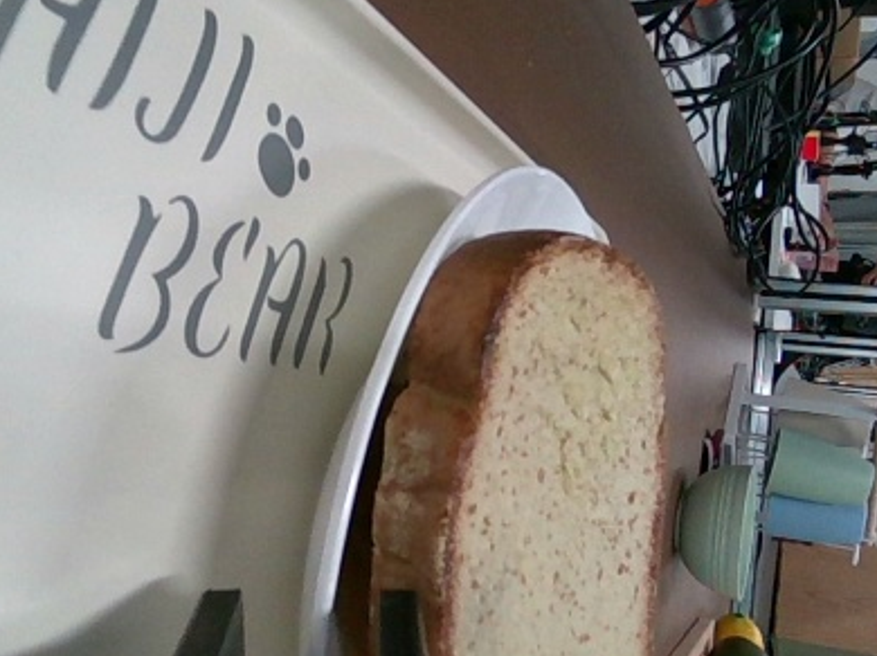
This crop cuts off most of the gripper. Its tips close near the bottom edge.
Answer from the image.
**Question:** Going 5 centimeters along the direction the fingers point: short of the white plate @ (525, 196) still? True or false?
**Answer:** true

**Question:** In which lateral direction, left or right, does the white plate @ (525, 196) sit relative to the gripper?
**Answer:** right

